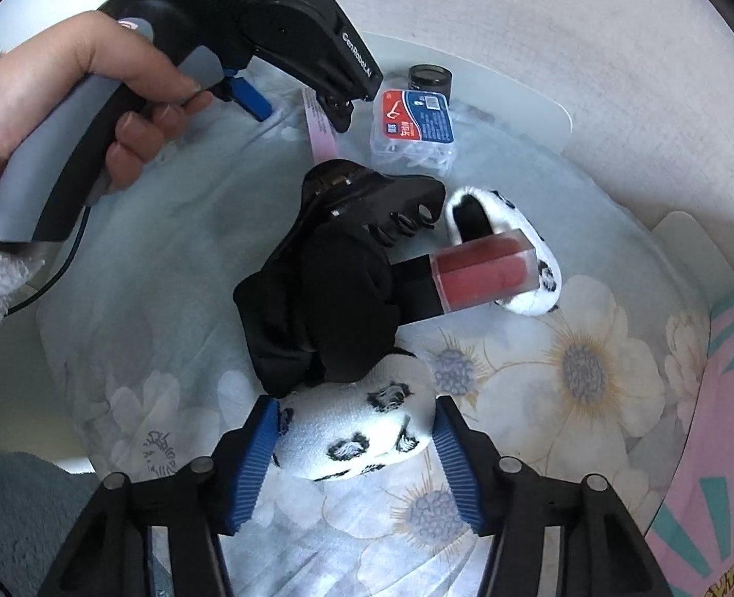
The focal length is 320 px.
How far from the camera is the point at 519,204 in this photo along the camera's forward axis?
181 millimetres

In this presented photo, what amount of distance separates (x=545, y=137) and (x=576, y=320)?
149 mm

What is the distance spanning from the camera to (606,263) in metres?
0.164

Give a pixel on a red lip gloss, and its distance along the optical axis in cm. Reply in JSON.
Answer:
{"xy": [483, 276], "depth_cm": 11.8}

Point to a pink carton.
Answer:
[730, 435]

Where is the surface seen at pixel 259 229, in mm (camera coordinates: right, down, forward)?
(-64, -42, 180)

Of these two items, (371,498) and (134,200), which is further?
(134,200)

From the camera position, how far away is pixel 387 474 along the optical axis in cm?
12.7

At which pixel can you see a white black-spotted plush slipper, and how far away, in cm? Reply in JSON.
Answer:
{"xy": [354, 435], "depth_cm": 10.0}

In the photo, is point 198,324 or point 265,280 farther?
point 198,324

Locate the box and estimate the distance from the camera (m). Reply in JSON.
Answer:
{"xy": [321, 136], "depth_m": 0.197}

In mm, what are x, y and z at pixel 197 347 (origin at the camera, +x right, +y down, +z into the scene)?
(-91, 26, 152)

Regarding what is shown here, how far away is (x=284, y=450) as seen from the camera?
4.13 inches

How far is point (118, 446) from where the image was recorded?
13.0cm

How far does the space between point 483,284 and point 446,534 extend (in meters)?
0.114

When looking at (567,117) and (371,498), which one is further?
(567,117)

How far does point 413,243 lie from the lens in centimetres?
17.3

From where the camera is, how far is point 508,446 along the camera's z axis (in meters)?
0.128

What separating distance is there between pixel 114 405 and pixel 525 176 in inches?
12.16

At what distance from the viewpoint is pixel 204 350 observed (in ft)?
0.497

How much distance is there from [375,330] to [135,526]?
0.095 meters
